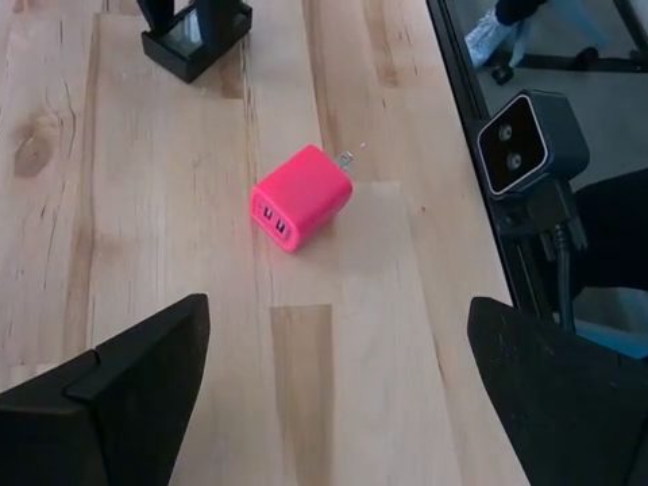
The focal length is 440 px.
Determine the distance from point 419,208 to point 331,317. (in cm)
8.4cm
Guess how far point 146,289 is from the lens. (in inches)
8.0in
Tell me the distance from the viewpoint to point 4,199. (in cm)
20.5cm
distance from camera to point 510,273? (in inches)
9.8in
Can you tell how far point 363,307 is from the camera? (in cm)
22.4cm
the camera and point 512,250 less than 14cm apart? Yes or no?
no
